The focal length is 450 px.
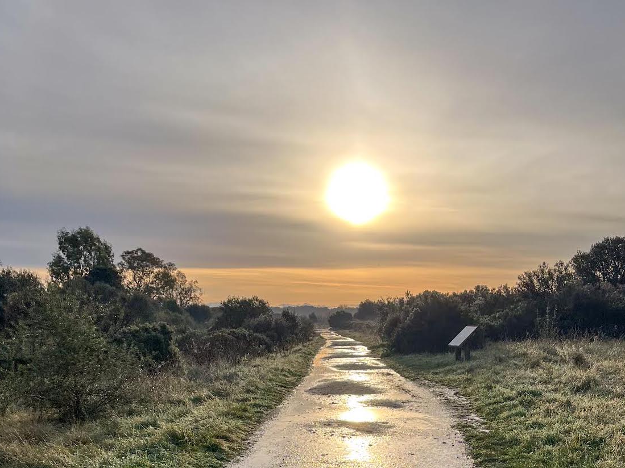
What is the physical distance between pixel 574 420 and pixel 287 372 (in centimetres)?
1278

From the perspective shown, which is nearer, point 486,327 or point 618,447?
point 618,447

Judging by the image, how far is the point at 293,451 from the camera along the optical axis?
28.0 feet

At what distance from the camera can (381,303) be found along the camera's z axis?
60.5 meters

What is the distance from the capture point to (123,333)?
66.0 ft

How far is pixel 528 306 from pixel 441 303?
20.2 feet

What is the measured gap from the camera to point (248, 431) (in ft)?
33.2

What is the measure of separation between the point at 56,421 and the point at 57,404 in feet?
1.54

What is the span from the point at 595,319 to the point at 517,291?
8.94m

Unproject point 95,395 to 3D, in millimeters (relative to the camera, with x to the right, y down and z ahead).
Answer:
(-5498, 4084, 11524)

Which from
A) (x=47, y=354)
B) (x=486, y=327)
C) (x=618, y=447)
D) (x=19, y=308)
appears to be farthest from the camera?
(x=486, y=327)

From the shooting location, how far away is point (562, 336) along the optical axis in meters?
24.5

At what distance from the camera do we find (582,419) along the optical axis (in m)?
9.04

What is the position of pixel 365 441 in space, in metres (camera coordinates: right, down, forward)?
(1.06, 4.18, 9.13)

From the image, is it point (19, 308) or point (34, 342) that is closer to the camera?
point (34, 342)

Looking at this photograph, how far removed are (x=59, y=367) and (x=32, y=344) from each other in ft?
2.95

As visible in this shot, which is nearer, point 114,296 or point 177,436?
point 177,436

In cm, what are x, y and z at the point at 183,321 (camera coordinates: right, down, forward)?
(-1617, 1100, 5727)

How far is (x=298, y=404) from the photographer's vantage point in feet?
44.4

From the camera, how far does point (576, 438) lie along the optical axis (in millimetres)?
8008

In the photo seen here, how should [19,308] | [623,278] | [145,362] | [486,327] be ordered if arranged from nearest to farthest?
[145,362]
[19,308]
[486,327]
[623,278]

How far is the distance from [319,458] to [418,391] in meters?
8.32

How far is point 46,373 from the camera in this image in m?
10.7
